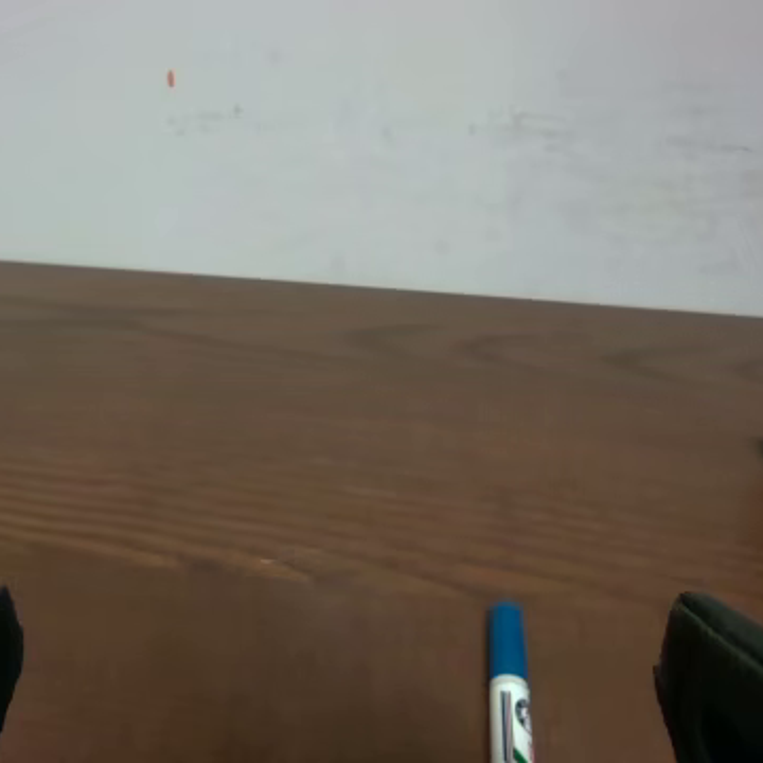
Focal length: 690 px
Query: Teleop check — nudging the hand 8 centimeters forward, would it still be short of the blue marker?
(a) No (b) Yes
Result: (b) Yes
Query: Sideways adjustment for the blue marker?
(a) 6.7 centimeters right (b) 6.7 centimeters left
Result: (a) 6.7 centimeters right
